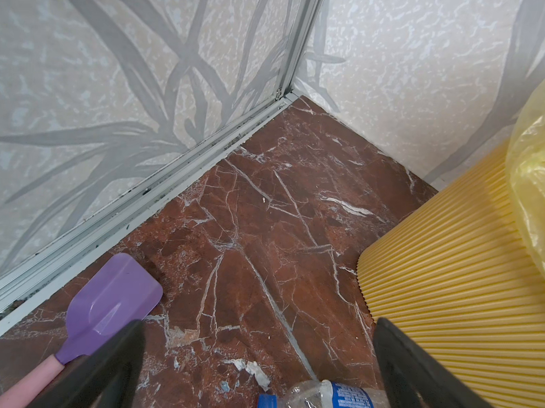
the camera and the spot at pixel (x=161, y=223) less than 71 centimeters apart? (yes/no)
Yes
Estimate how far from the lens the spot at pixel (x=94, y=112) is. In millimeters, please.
About 244 millimeters
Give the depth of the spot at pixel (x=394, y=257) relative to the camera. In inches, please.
About 11 inches
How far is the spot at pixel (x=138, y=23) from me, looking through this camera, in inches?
About 9 inches
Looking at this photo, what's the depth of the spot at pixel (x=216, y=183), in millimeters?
About 358 millimeters
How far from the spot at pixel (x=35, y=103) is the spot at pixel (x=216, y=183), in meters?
About 0.21 meters
